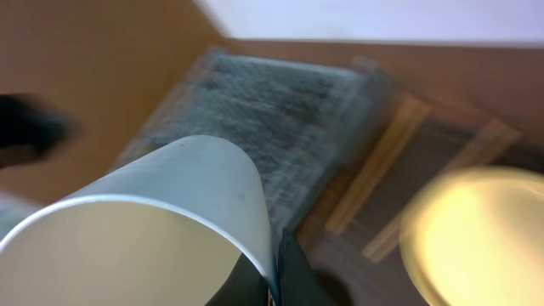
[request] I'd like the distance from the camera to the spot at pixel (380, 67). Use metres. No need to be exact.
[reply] 0.54 m
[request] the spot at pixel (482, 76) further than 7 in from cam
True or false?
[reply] true
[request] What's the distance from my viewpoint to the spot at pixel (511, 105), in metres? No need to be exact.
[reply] 0.37 m
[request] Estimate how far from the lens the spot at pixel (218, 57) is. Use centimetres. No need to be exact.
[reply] 78 cm
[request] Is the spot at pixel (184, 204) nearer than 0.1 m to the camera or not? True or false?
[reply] true
